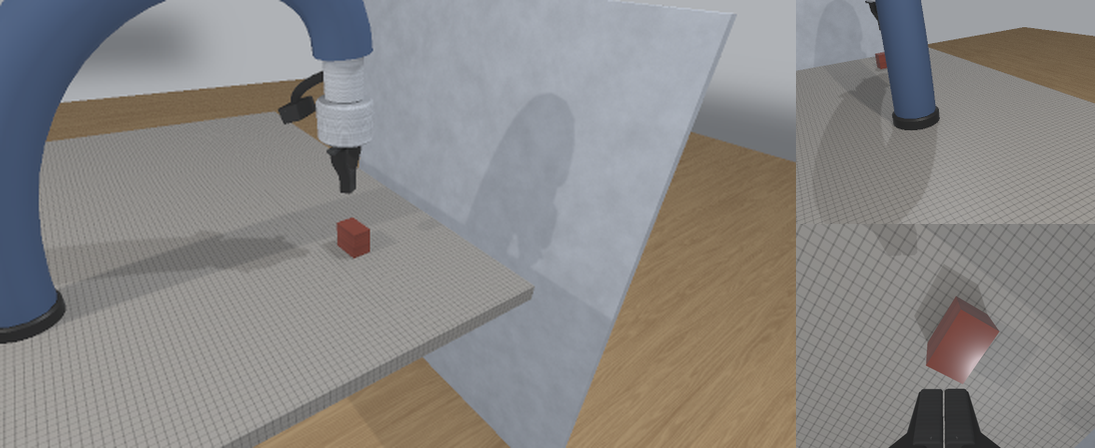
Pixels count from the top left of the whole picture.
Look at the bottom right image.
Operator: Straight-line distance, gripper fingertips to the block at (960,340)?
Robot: 7.4 centimetres.
